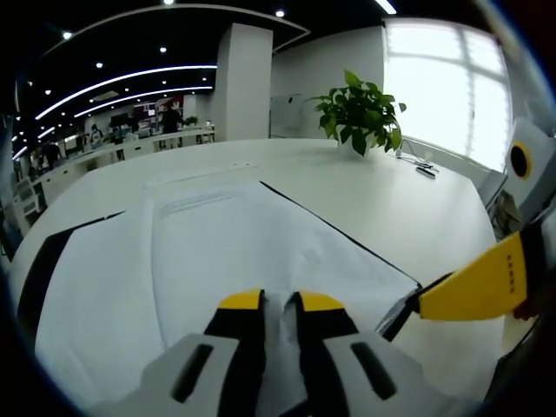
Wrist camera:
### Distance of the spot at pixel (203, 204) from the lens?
231 millimeters

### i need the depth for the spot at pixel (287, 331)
89 millimeters

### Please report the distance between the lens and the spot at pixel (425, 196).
348 millimeters

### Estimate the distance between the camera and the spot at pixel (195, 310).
98 millimeters

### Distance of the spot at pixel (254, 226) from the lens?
192 millimeters

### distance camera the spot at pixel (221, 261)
142 millimeters

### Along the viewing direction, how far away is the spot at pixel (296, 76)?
2792 millimeters

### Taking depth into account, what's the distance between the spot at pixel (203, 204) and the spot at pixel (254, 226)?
88 millimeters

